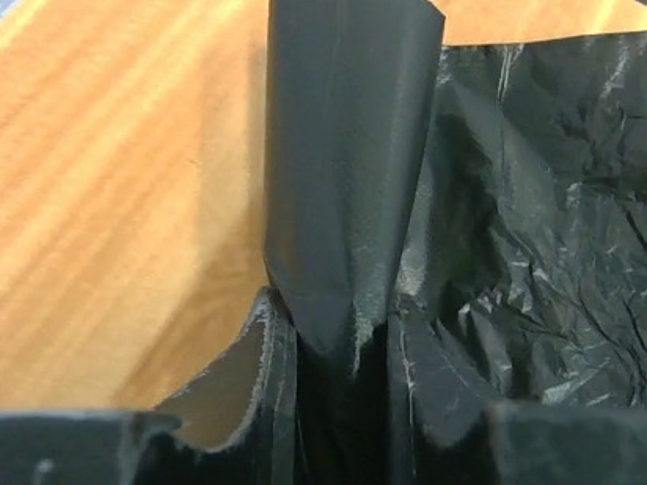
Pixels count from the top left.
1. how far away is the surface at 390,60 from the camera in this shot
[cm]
13.7 centimeters
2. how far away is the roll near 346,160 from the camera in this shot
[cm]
13.0 centimeters
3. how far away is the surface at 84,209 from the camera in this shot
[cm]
16.7 centimeters
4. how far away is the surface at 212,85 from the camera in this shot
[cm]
17.9 centimeters
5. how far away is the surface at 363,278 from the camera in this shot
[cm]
12.2 centimeters
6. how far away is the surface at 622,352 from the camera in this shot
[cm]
14.4 centimeters
